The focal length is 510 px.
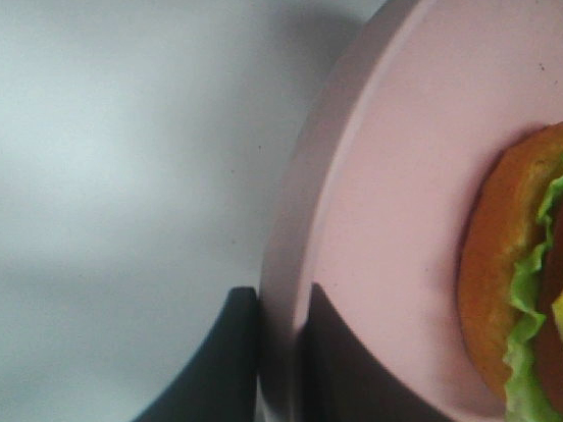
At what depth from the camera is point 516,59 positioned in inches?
6.33

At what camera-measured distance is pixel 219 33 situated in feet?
0.640

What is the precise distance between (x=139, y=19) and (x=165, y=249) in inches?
3.58

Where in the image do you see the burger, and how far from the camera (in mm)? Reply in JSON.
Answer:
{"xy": [541, 293], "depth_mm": 152}

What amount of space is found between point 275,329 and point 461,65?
9.8 centimetres

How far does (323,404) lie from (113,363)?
0.164m

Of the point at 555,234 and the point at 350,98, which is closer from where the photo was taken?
the point at 350,98

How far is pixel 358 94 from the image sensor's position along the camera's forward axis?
0.326ft

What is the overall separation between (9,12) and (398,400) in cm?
15.0

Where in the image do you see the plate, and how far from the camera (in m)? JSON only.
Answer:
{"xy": [398, 169], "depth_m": 0.151}

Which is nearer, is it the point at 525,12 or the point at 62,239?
the point at 525,12

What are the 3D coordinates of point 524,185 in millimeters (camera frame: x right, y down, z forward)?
(74, -8, 159)

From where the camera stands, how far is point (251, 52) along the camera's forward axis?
0.678 feet

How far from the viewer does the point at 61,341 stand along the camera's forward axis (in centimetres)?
19.7

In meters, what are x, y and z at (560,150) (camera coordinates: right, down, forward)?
(0.086, -0.019, 0.161)

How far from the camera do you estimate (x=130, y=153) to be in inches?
7.41

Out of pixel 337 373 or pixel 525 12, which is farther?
pixel 525 12

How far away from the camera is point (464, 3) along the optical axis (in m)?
0.140

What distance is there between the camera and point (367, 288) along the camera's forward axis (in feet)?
0.493
